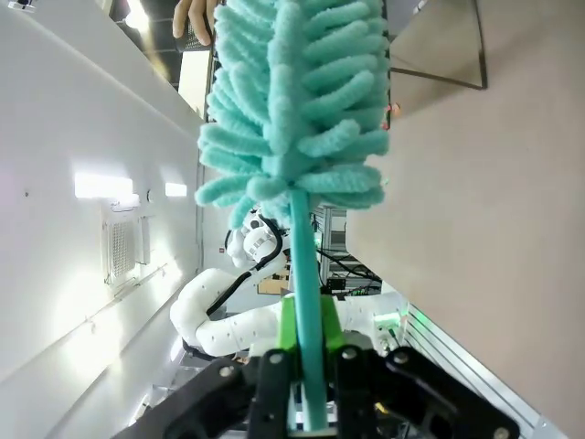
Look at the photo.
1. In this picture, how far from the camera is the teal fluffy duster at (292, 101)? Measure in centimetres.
13.2 cm
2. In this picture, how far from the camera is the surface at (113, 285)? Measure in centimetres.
277.7 cm
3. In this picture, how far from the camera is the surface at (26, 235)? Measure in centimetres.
158.7 cm
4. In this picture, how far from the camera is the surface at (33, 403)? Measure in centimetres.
141.7 cm
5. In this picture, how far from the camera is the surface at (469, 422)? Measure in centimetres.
7.4 cm
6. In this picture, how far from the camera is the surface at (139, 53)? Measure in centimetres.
293.2 cm
